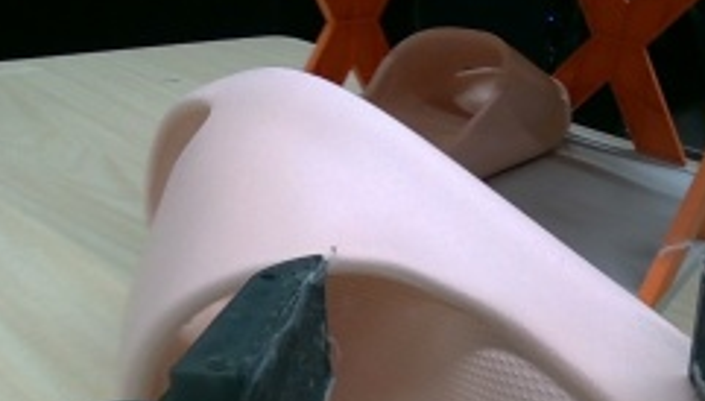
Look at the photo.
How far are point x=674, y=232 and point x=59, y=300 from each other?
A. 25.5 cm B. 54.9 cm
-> A
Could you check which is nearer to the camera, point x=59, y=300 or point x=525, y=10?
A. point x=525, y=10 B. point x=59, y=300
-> B
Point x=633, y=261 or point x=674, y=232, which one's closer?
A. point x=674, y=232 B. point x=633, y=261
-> A
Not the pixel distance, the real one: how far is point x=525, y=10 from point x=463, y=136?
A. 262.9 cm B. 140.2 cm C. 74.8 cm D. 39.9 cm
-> B
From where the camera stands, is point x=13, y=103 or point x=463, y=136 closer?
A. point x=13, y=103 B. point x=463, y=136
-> B
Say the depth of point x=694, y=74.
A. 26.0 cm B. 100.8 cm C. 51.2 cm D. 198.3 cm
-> D
